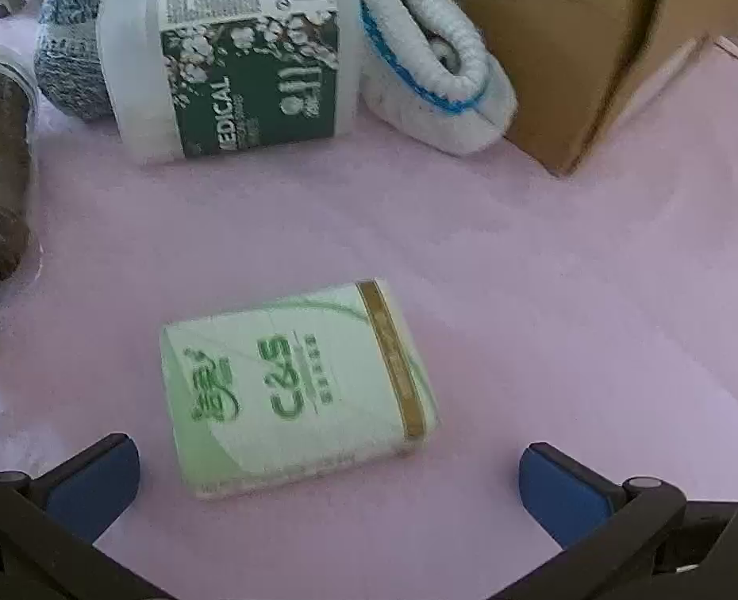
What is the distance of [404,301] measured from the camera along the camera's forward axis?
0.176 metres

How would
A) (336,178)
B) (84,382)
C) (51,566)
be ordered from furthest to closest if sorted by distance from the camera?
(336,178) → (84,382) → (51,566)

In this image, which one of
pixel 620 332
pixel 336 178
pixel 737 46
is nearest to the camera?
pixel 620 332

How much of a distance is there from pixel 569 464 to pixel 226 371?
0.267ft

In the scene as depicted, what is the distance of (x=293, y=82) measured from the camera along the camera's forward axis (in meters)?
0.179

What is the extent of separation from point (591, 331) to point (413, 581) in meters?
0.093

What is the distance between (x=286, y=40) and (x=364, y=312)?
86mm

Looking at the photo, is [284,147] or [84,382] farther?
[284,147]

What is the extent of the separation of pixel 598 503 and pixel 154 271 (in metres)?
0.142

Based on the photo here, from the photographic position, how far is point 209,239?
0.184m

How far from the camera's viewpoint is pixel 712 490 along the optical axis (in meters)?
0.149

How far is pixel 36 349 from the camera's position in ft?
0.517

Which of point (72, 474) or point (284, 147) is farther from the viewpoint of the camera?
point (284, 147)

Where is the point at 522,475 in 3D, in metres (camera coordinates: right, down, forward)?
(0.038, 0.043, 0.137)

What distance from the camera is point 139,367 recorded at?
0.158 meters

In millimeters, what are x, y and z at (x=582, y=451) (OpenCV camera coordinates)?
(60, 42, 154)

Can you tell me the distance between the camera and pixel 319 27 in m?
0.165

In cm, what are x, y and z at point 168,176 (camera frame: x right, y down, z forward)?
(-7.1, -4.4, 19.7)

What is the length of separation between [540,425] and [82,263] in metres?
0.150

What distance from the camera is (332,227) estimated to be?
0.190 meters

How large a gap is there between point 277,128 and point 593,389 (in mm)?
133

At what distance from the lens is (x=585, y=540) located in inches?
2.85

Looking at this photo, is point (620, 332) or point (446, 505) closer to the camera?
point (446, 505)
